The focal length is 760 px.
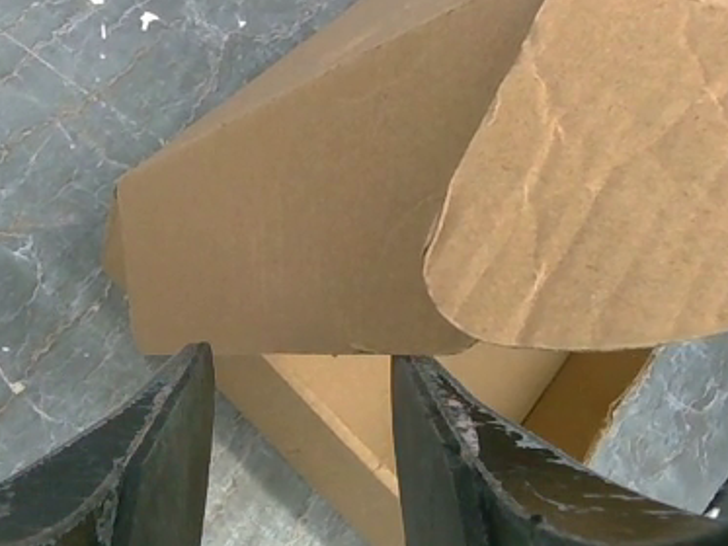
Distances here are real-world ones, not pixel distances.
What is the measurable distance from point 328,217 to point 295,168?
0.014 meters

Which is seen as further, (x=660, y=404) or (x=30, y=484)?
(x=660, y=404)

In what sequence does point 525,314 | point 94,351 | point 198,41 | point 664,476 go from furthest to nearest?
point 664,476 → point 198,41 → point 94,351 → point 525,314

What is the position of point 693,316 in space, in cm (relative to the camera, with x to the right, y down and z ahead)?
(3.8, 0.5, 9.2)

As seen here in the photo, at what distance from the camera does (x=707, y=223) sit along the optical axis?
9.4cm

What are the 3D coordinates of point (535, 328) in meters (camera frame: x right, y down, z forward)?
(0.021, 0.007, 0.097)

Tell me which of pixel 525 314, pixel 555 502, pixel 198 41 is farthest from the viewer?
pixel 198 41

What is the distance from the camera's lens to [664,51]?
0.100m

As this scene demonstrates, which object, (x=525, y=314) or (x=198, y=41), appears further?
(x=198, y=41)

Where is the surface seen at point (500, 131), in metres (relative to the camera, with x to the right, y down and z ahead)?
(0.018, -0.019, 0.102)

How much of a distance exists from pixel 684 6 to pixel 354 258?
0.067 m

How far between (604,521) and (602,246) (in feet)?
0.126

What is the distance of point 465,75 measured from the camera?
11.4cm

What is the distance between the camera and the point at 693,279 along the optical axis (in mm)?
93

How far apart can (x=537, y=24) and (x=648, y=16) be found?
14 mm

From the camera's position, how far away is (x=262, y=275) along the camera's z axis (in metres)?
0.171

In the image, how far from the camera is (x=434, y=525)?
0.315 ft

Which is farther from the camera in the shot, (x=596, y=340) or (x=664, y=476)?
(x=664, y=476)

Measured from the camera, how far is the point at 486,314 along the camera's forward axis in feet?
0.324

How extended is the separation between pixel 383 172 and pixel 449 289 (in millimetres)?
36

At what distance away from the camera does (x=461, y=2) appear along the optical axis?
0.374 ft

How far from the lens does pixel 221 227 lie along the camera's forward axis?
18.3 centimetres

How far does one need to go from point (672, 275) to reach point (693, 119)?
2.0cm
